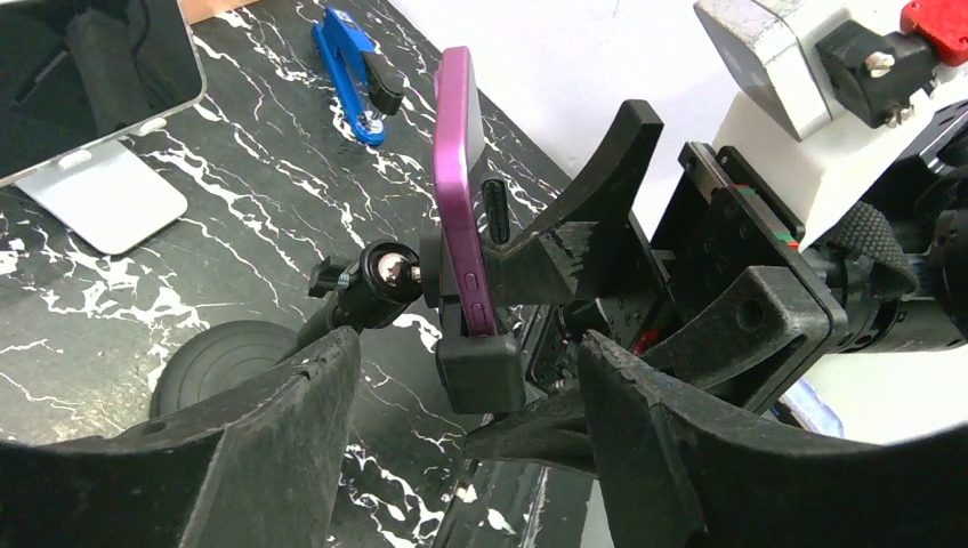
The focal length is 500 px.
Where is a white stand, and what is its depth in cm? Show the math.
Location: (98, 188)
Endpoints: (61, 159), (154, 233)
Apparent size = √((154 - 61)² + (233 - 159)²) = 119 px
Real size ≈ 7.3 cm
Distance from the camera = focal length × real size / apparent size = 500 × 7.3 / 119 = 30.7 cm
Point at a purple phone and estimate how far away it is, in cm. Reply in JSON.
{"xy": [454, 179], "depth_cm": 11.8}
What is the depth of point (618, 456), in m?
0.106
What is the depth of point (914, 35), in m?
0.117
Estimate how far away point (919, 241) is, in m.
0.184
